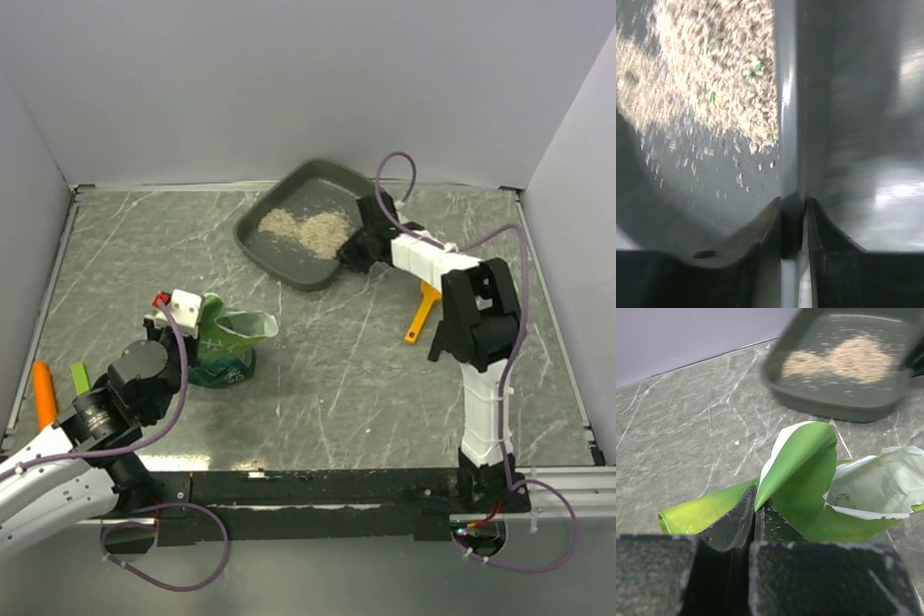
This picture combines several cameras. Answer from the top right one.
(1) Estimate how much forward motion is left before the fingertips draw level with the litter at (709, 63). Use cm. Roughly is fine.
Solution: 9
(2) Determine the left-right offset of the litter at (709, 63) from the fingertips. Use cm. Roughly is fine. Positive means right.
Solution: -6
